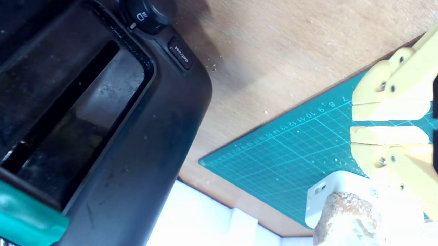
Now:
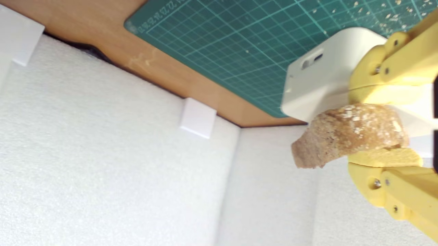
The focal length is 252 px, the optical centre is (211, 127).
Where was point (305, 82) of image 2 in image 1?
[317, 203]
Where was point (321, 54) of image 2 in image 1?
[325, 185]
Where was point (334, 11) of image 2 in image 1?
[324, 162]
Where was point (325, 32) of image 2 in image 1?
[324, 172]
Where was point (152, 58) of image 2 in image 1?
[212, 179]
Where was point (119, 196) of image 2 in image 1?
out of view
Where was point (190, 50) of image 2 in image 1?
[239, 176]
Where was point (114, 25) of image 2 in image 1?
[191, 161]
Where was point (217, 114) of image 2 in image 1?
[258, 223]
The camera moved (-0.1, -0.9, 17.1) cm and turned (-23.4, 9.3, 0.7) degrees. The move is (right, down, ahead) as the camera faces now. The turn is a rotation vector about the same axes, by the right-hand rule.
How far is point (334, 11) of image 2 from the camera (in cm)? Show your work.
In image 1: (324, 162)
Lens distortion: small
With the camera's turn undone = (324, 162) rotated by (23.4, -9.3, -0.7) degrees = (280, 57)
Shift in x = 280 - 334 = -54 px
Pixels from centre = 280 - 211 = 69 px
Depth = (focal length × move right - pixels from centre × move ahead) / shift = (252 × (-0.1) - 69 × 17.1) / (-54) = (-25.2 - 1179.9) / (-54) = -1205.1 / (-54) = 22.3 cm
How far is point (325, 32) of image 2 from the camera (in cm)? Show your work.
In image 1: (324, 172)
Lens distortion: small
With the camera's turn undone = (324, 172) rotated by (23.4, -9.3, -0.7) degrees = (278, 67)
Shift in x = 278 - 325 = -47 px
Pixels from centre = 278 - 211 = 67 px
Depth = (focal length × move right - pixels from centre × move ahead) / shift = (252 × (-0.1) - 67 × 17.1) / (-47) = (-25.2 - 1145.7) / (-47) = -1170.9 / (-47) = 24.9 cm
